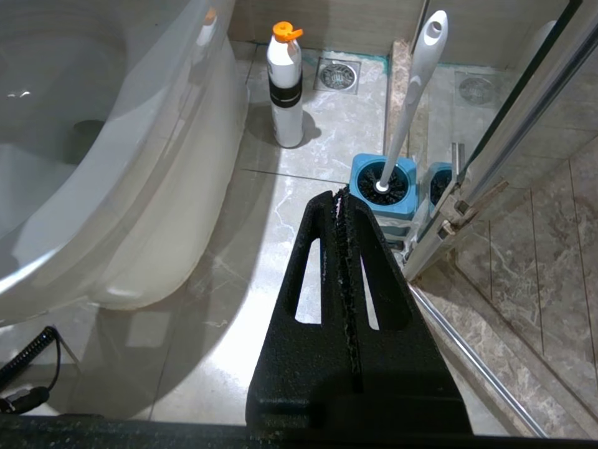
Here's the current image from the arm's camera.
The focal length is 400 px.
the spot at pixel [111, 239] depth (from camera)	397mm.
the spot at pixel [119, 247] depth (from camera)	430mm.
the spot at pixel [456, 159] depth (from camera)	432mm.
the spot at pixel [554, 423] depth (from camera)	585mm.
